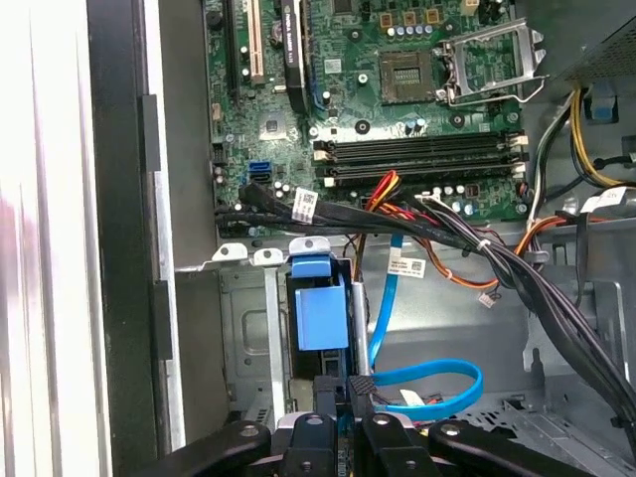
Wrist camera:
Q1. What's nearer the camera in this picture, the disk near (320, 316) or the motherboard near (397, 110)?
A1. the disk

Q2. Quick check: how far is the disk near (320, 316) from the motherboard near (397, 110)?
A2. 0.207 m

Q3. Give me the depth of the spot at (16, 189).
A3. 0.335 m

